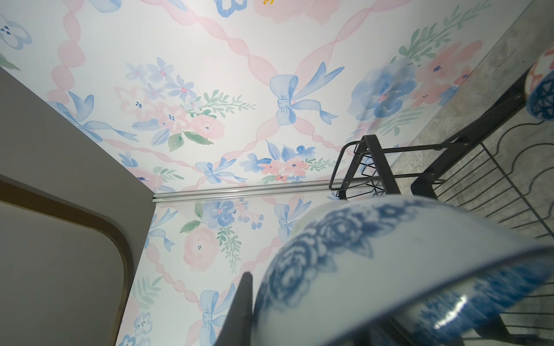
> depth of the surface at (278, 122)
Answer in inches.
About 20.5 in
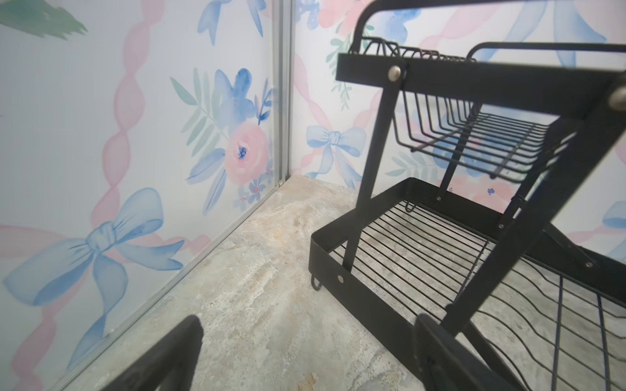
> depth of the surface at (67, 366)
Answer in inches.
About 9.5 in
